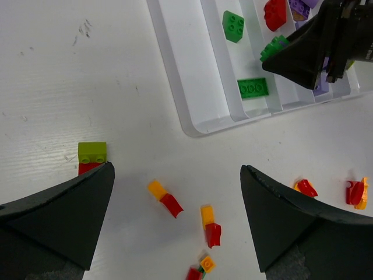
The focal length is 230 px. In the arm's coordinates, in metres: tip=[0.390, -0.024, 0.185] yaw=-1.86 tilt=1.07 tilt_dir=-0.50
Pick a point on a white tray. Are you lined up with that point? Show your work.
White tray: at (186, 70)
Spot straight below the gripper: (137, 172)
Offset right in the image ≈ 0.069 m
Offset up in the image ≈ 0.158 m
Image right, in the arm's axes = (cos(yaw), sin(yaw)) = (cos(-1.86), sin(-1.86)) = (-0.285, -0.958)
Image up, in the arm's axes = (-sin(yaw), cos(yaw)) = (0.958, -0.285)
Move = offset right · image right + offset up · image up = 0.069 · (-0.285, -0.958) + 0.158 · (0.958, -0.285) = (0.132, -0.111) m
New position = tip + move = (0.390, -0.024) + (0.132, -0.111) = (0.522, -0.135) m
Distance to move = √(0.132² + (-0.111)²) = 0.172 m
Lined up (within 0.02 m)? 0.172 ≥ 0.02, so no
